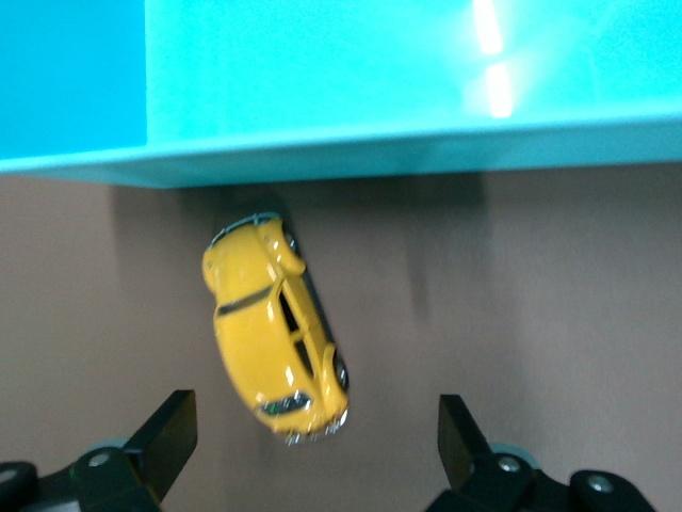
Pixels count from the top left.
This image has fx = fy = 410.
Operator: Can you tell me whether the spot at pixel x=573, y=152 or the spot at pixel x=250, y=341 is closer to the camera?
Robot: Pretty sure it's the spot at pixel x=573, y=152.
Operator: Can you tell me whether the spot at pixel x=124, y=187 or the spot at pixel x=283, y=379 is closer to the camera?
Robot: Pretty sure it's the spot at pixel x=283, y=379.
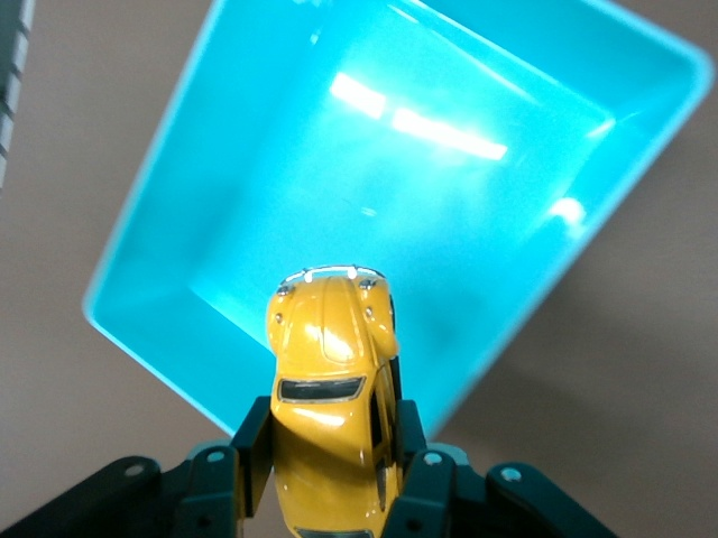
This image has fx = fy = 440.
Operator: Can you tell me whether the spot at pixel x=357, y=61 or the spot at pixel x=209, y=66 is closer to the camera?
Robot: Pretty sure it's the spot at pixel x=209, y=66.
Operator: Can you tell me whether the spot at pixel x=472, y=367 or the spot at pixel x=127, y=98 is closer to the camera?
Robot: Pretty sure it's the spot at pixel x=472, y=367.
